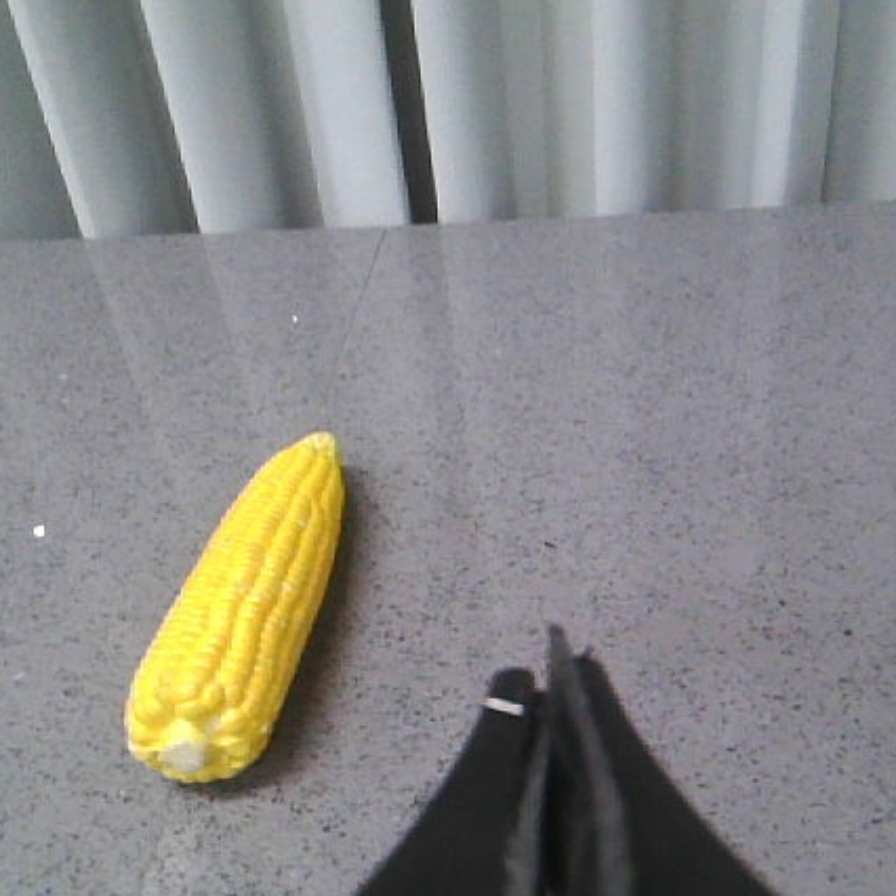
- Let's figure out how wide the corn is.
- 1.8 inches
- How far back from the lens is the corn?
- 13.2 inches
